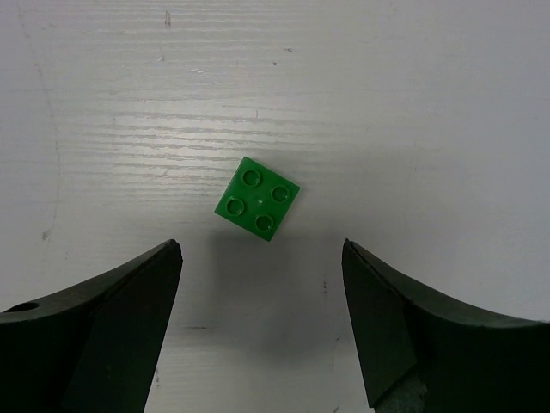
- Tell me the distance from the viewpoint to pixel (x=86, y=365). Give it in metres. Reply in plain English.
- Roughly 0.076 meters.
- Tell me the distance from the viewpoint to pixel (x=336, y=167). Give it in metres. Reply in plain English.
- Roughly 0.185 meters.
- Tell me the distance from the viewpoint to pixel (x=485, y=14). Give it in metres. Reply in plain English.
- Roughly 0.179 meters.
- Tell me the distance from the viewpoint to pixel (x=408, y=255). Give it in metres. Reply in plain English.
- Roughly 0.194 meters.
- Tell me the distance from the viewpoint to pixel (x=390, y=202). Give it in metres. Reply in plain English.
- Roughly 0.189 meters.
- Tell me the distance from the viewpoint to pixel (x=35, y=247). Give it in metres. Reply in plain English.
- Roughly 0.181 meters.
- Find the distance between pixel (x=98, y=224) and the camera. Give it in metres. Reply in plain English.
- Depth: 0.182 meters.
